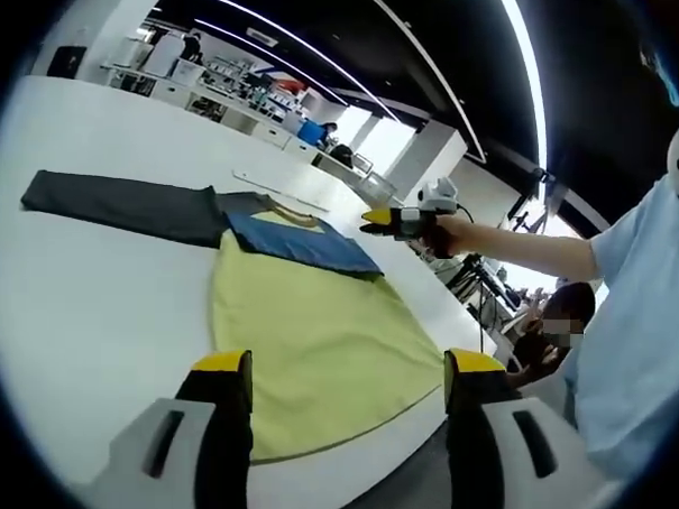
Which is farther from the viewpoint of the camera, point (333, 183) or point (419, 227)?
point (333, 183)

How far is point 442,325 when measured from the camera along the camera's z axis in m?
0.486

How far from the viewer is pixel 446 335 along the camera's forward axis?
0.451 metres

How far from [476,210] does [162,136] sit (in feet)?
17.125

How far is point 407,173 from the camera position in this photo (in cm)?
430.1

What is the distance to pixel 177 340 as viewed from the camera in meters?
0.144

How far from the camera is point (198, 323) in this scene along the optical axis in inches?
6.66

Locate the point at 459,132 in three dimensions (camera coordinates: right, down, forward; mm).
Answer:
(2369, -2420, 3810)

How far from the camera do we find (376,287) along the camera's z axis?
0.443 meters

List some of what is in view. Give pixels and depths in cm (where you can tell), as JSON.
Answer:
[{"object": "yellow garment", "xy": [312, 336], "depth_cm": 24.2}, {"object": "white table", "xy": [76, 294]}]

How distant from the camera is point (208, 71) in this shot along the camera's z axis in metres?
3.193

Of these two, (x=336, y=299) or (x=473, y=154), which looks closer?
(x=336, y=299)

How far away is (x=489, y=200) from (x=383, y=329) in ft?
16.753

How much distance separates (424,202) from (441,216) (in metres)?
0.042

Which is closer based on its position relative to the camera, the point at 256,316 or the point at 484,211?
the point at 256,316

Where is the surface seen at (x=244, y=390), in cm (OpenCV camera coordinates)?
(-4.1, 5.8, 8.3)

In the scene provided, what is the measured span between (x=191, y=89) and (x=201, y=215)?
2121 mm

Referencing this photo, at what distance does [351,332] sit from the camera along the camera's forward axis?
28.7 centimetres
